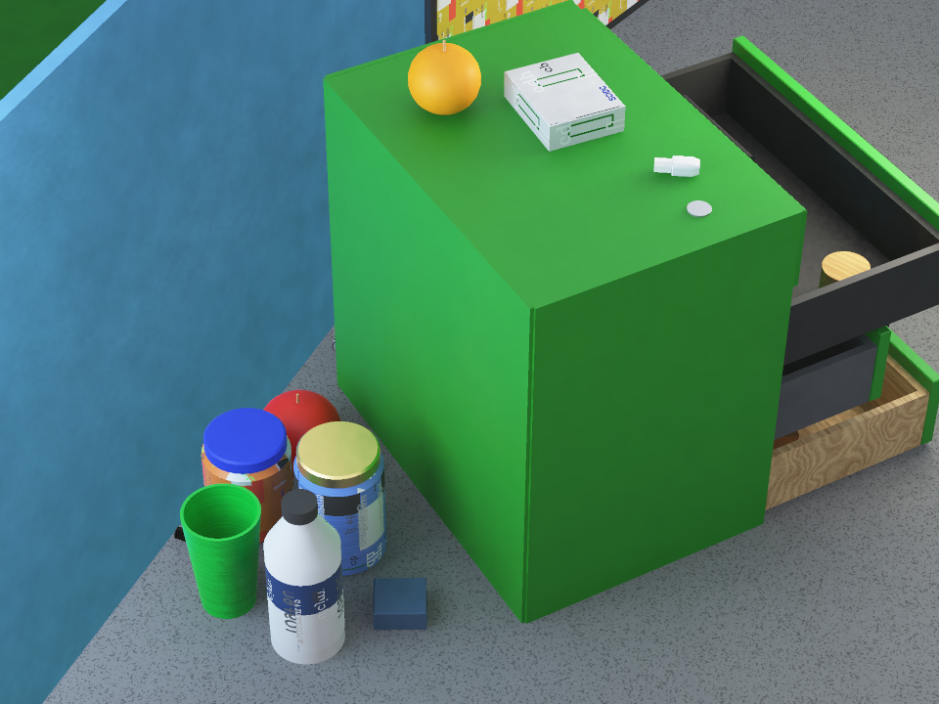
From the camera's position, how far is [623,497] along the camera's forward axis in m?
1.997

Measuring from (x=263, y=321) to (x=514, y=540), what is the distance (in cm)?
116.2

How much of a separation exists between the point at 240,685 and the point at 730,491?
471 millimetres

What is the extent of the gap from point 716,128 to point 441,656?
51.8 cm

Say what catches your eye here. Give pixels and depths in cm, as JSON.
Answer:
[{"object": "jar", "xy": [250, 459], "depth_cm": 204.2}, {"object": "bottle", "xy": [304, 582], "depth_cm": 193.1}]

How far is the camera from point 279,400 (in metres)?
2.151

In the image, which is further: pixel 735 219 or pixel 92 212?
pixel 92 212

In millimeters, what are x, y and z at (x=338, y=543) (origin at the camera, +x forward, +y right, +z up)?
(1945, -110, -162)

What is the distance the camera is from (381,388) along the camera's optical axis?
85.05 inches

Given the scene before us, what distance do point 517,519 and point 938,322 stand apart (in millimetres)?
607

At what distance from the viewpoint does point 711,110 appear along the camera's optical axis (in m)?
2.287

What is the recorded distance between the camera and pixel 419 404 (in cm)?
208.5

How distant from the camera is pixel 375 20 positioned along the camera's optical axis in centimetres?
314.9

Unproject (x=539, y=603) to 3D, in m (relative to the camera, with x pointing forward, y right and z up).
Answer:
(2.028, 0.062, -0.222)

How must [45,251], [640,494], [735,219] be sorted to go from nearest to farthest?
[735,219]
[640,494]
[45,251]

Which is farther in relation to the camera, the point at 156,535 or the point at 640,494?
the point at 156,535

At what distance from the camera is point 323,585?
1.941 meters

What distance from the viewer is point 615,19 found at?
8.259 feet
